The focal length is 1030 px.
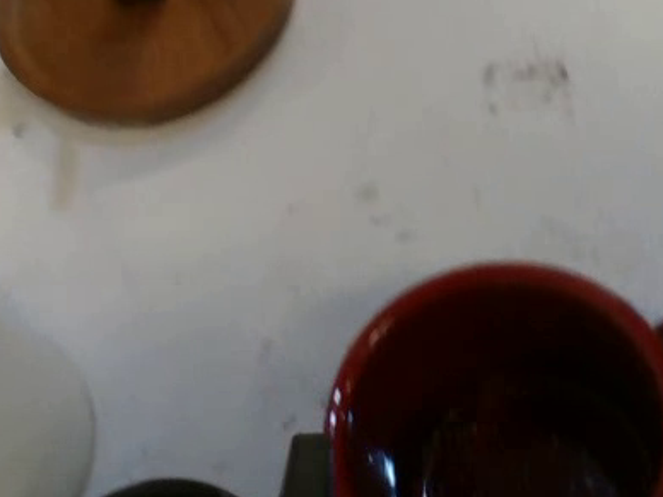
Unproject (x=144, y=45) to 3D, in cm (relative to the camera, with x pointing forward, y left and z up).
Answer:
(47.0, 8.3, 9.1)

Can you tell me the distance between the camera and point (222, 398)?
1.320ft

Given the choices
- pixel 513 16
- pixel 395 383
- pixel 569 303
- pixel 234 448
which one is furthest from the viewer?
pixel 513 16

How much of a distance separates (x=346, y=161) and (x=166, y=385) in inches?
4.60

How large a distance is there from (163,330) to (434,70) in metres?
0.156

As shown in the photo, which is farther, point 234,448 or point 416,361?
point 234,448

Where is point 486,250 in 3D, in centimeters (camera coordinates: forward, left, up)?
(39.4, -5.9, -0.1)

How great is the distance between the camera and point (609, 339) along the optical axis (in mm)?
293

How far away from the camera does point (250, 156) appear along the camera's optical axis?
445 millimetres

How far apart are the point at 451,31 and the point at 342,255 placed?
4.29 inches

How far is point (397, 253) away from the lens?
0.405 m

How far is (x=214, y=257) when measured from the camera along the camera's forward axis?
1.410 feet

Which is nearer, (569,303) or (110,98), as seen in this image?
(569,303)

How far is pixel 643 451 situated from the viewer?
331 millimetres

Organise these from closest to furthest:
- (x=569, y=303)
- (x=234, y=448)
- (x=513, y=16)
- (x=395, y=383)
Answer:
(x=569, y=303) < (x=395, y=383) < (x=234, y=448) < (x=513, y=16)

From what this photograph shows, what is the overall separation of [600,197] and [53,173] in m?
0.242

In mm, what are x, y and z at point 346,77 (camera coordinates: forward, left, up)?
(447, -6, 73)

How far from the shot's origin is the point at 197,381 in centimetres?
40.9

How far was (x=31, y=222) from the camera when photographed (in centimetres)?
46.6

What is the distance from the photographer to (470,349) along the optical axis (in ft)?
1.094

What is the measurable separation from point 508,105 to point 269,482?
176 mm

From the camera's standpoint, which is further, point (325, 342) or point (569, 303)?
point (325, 342)
